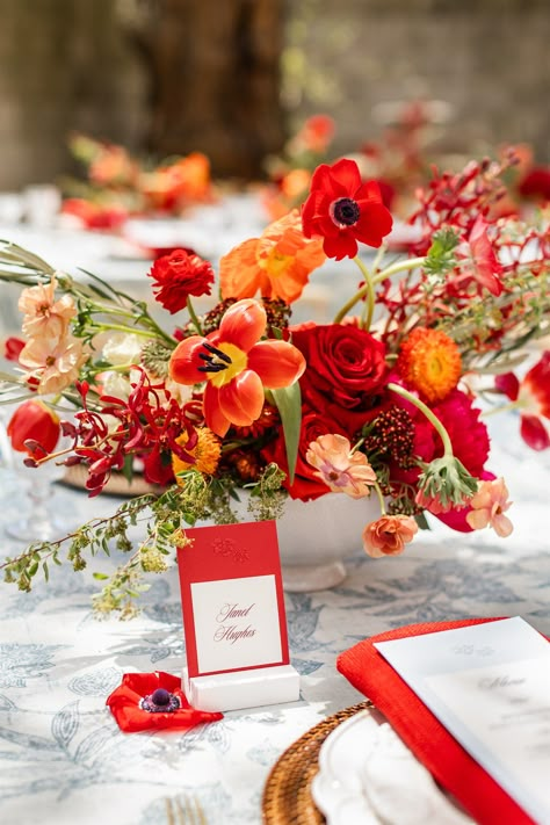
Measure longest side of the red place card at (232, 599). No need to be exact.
10 cm.
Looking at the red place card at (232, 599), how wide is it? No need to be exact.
7 cm.
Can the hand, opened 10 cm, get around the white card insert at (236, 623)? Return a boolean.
True
